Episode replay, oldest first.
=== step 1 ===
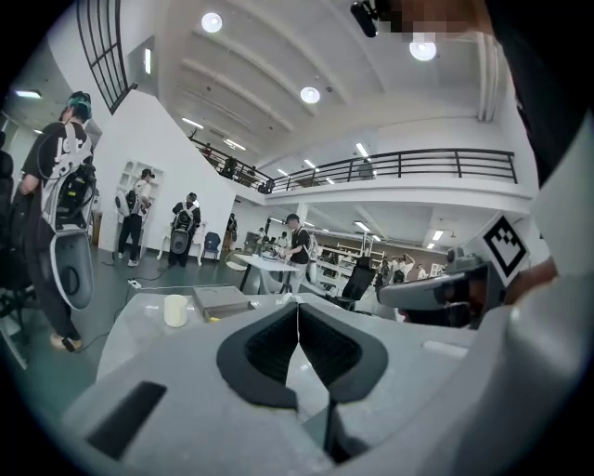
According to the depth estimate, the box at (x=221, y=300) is 0.6 m from the camera.
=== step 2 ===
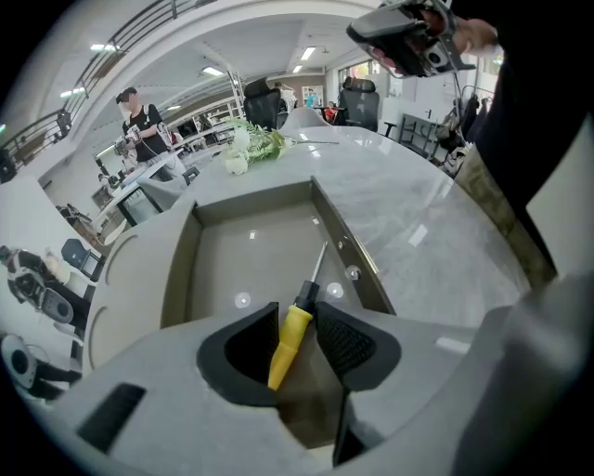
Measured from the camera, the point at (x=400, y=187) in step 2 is 0.2 m away.
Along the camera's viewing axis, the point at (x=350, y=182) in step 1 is 3.2 m out.
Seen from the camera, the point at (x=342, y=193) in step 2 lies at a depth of 0.2 m.
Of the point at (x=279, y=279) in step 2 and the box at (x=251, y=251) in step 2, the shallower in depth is the point at (x=279, y=279) in step 2.
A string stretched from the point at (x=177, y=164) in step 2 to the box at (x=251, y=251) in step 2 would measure 1.5 m.
